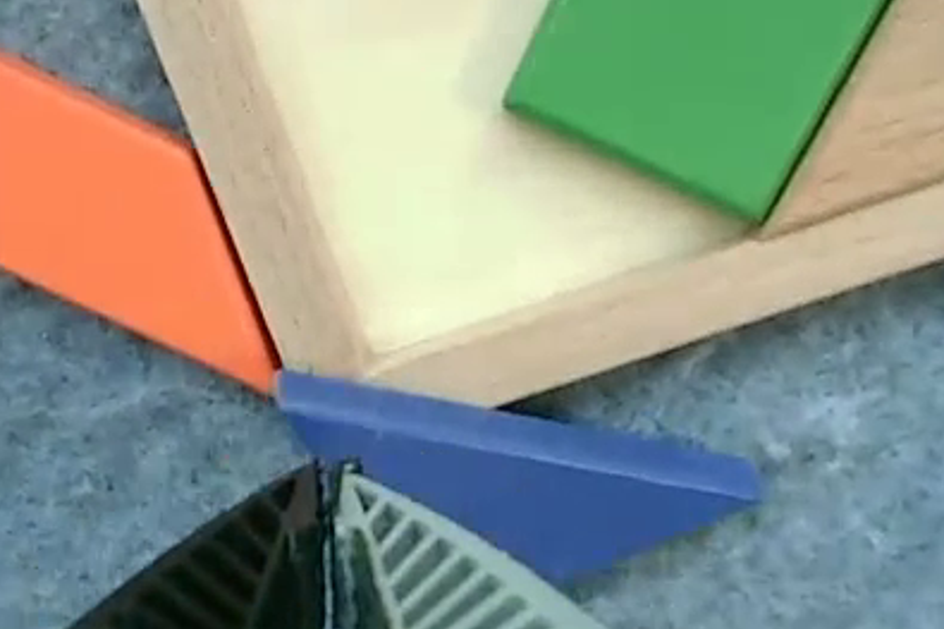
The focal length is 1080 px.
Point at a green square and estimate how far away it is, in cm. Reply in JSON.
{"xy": [713, 10], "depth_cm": 12.8}
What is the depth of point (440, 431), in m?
0.140
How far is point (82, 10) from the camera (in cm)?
14.2
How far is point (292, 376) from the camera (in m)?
0.141
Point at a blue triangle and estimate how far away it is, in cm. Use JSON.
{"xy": [569, 496], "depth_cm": 14.3}
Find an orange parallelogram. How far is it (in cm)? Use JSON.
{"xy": [44, 182], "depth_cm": 13.9}
